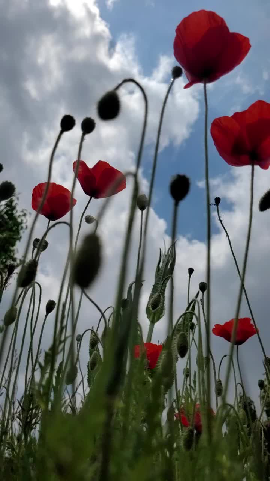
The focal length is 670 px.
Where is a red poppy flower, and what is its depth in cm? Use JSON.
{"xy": [208, 47], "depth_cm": 60.0}
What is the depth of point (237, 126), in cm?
65.5
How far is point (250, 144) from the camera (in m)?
0.652
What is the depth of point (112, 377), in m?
0.330
